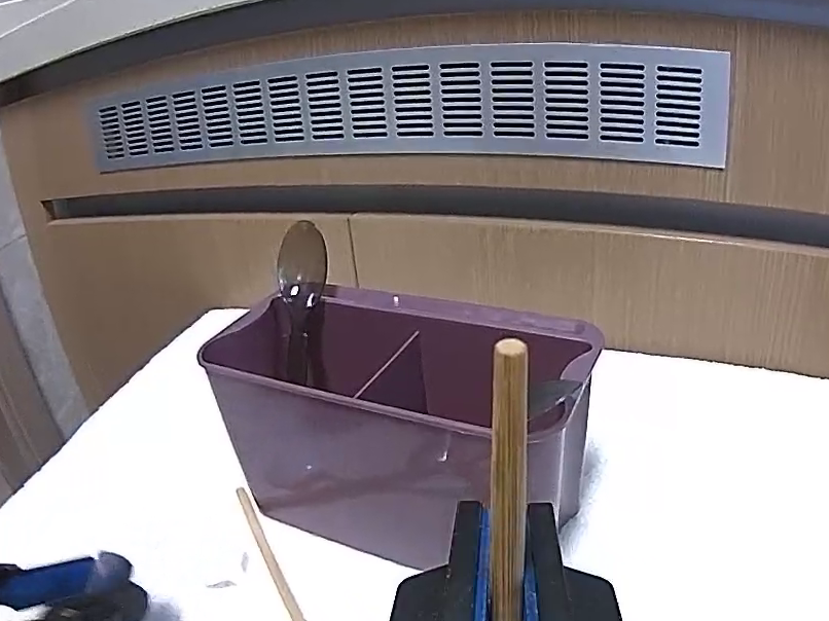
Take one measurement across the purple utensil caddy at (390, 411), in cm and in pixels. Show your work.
Real size ≈ 13.6 cm
Endpoints: (369, 552), (409, 295)
Apparent size = √((409 − 369)² + (552 − 295)²) = 260 px
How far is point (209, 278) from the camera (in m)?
0.575
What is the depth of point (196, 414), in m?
0.427
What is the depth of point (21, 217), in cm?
62.1
